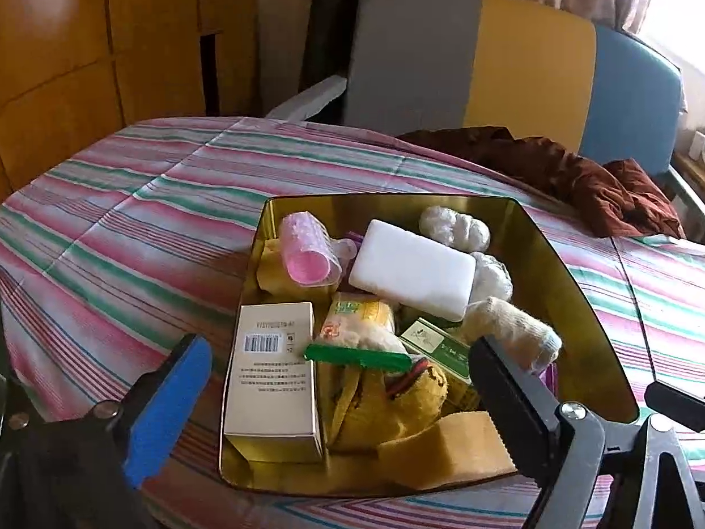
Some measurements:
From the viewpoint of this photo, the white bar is 10.5 inches away.
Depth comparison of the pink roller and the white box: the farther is the pink roller.
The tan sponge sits 5.3 inches from the camera.
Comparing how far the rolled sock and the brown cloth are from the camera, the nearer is the rolled sock.
